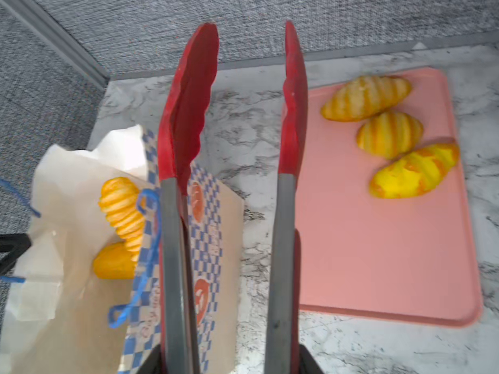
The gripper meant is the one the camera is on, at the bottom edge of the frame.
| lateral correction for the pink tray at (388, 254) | Right. |
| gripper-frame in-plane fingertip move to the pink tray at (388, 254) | Right: 9.4 inches / down: 6.1 inches. |
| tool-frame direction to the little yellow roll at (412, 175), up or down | Down. |
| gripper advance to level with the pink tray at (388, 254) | 10.5 inches. |
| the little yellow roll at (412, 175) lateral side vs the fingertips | Right. |
